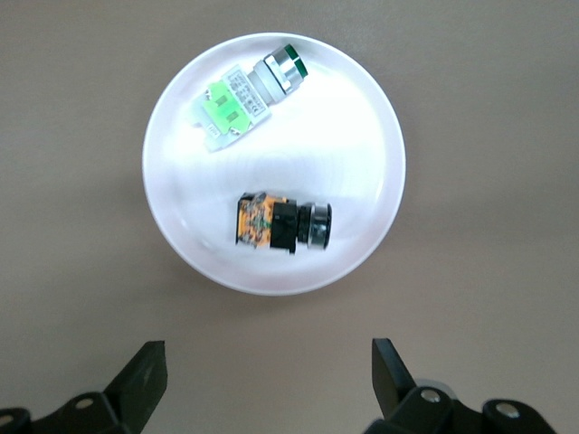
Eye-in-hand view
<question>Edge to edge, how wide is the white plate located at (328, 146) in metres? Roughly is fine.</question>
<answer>around 0.18 m</answer>
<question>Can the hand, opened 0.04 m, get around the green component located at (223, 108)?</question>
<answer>yes</answer>
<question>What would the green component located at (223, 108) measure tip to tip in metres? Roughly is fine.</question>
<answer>around 0.03 m</answer>
